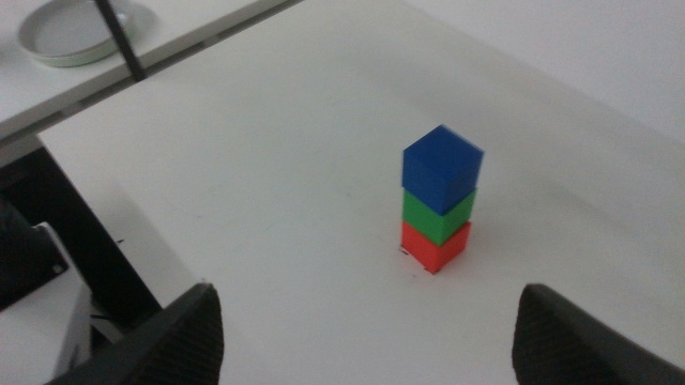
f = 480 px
Q1. How far must you still advance to be level with the small matte green cube near column 436, row 225?
A1. 31.1 cm

Q2. 20 cm forward along the gripper axis — would that still leave it short of the small matte red cube near column 434, row 256? True or false?
A2. True

Q3. How distant is the blue cube near column 441, row 165 from the gripper fingertips?
A3. 29.9 cm

Q4. The small matte green cube near column 436, row 225, left of the hand or right of it?
A4. Right

